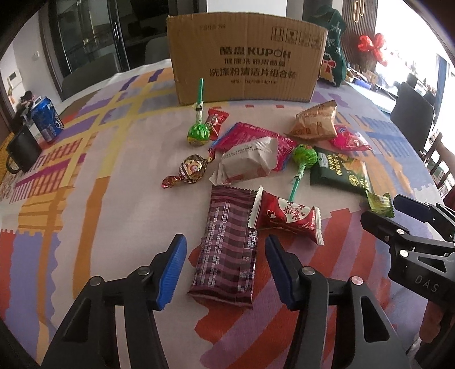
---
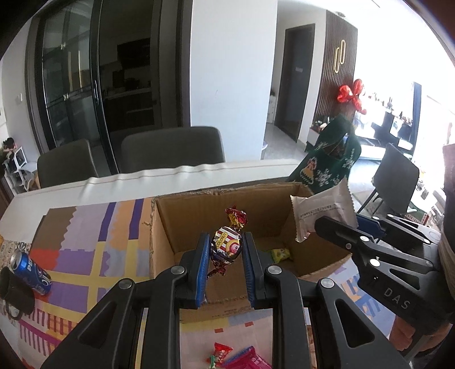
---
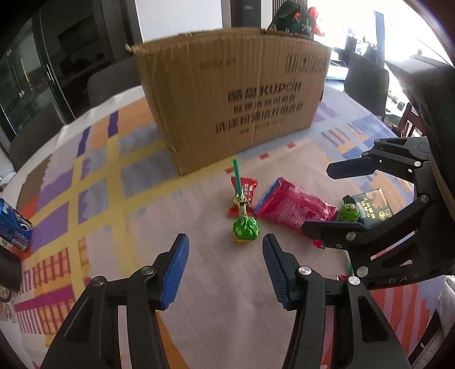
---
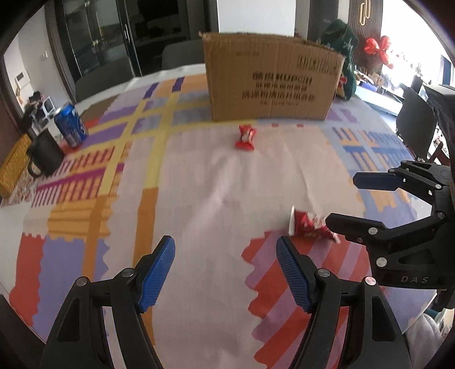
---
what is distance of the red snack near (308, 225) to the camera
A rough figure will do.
About 165 millimetres

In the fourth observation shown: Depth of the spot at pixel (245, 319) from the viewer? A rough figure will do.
About 133 millimetres

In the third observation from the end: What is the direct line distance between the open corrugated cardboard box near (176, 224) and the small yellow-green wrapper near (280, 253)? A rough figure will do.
About 200 millimetres

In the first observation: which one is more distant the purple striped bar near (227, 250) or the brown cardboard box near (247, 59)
The brown cardboard box

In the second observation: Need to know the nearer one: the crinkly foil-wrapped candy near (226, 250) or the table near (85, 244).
The crinkly foil-wrapped candy

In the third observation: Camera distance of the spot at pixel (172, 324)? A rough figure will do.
About 121 millimetres

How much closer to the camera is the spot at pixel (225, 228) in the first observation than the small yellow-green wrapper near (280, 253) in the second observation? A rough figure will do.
179 millimetres

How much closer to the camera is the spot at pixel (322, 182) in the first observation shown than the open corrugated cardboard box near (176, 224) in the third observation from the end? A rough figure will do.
107 millimetres

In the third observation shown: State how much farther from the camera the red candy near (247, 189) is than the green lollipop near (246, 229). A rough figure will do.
About 28 millimetres

